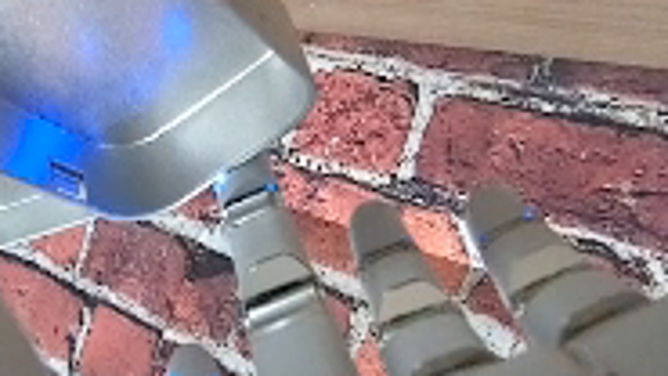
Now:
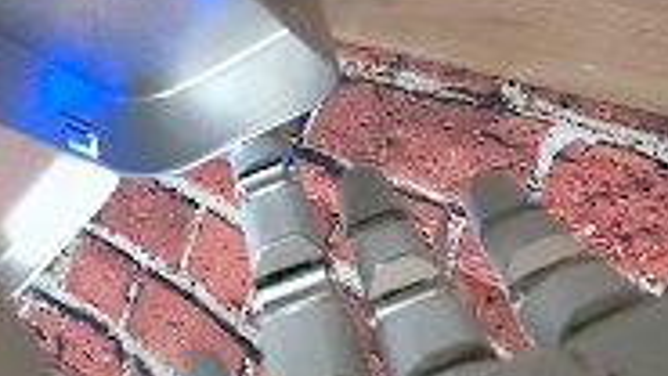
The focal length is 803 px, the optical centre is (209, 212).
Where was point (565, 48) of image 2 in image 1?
out of view
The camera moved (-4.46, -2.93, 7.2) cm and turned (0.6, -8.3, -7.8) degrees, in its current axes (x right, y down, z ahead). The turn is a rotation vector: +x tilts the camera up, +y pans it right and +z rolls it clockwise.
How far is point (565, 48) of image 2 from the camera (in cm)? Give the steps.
In image 1: out of view, so can't triangulate
Depth by eye ≈ 39.8 cm
